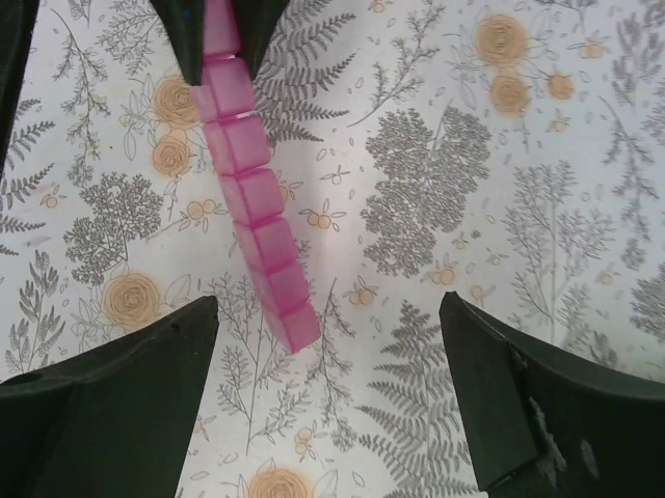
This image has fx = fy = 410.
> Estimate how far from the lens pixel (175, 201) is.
Around 29cm
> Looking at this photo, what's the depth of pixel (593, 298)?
Around 29cm
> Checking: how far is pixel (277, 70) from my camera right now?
Around 29cm
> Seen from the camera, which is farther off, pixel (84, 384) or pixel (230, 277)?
Pixel (230, 277)
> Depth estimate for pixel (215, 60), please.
Around 20cm
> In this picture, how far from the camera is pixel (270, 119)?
Around 29cm
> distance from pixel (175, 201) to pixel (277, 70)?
Around 12cm
